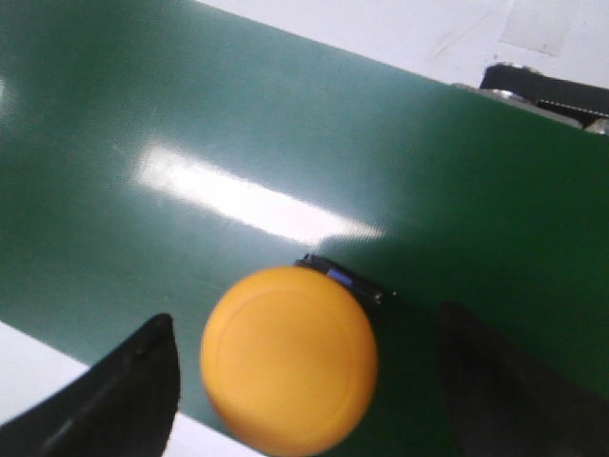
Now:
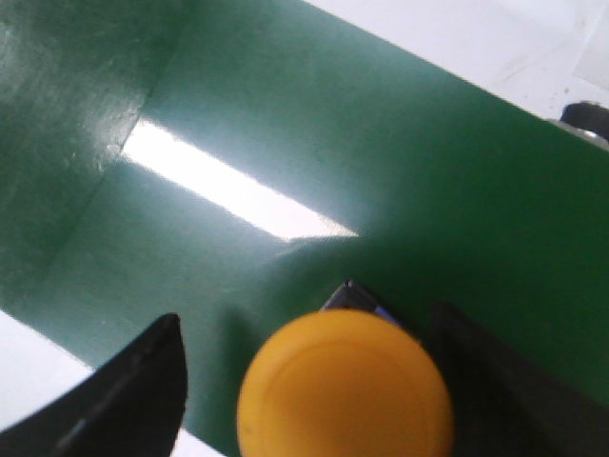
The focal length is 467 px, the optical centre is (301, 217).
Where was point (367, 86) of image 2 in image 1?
[290, 75]
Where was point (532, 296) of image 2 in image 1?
[456, 244]
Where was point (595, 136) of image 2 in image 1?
[510, 95]
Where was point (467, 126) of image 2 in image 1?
[381, 99]
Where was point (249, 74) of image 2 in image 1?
[185, 80]
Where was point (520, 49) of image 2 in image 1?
[448, 25]
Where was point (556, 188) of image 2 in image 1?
[466, 144]
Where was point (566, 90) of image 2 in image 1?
[495, 57]
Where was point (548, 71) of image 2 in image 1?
[476, 42]
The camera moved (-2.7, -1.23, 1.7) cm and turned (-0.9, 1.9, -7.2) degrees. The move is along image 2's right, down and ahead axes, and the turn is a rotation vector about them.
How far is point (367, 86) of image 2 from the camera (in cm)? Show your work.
Same point in image 1: (290, 75)
Lens distortion: small
Corrected for the turn = (290, 75) rotated by (0.9, -1.9, 7.2) degrees = (293, 66)
Disparity in x = 293 − 367 = -74 px
Pixels from centre = 293 − 301 = -8 px
Depth = (focal length × move right − pixels from centre × move ahead) / disparity = (467 × (-2.7) − (-8) × 1.7) / (-74) = (-1260.9 − (-13.6)) / (-74) = -1247.3 / (-74) = 16.9 cm
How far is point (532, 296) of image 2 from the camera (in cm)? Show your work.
Same point in image 1: (456, 244)
Lens distortion: small
Corrected for the turn = (456, 244) rotated by (0.9, -1.9, 7.2) degrees = (435, 254)
Disparity in x = 435 − 532 = -97 px
Pixels from centre = 435 − 301 = 134 px
Depth = (focal length × move right − pixels from centre × move ahead) / disparity = (467 × (-2.7) − 134 × 1.7) / (-97) = (-1260.9 − 227.8) / (-97) = -1488.7 / (-97) = 15.3 cm
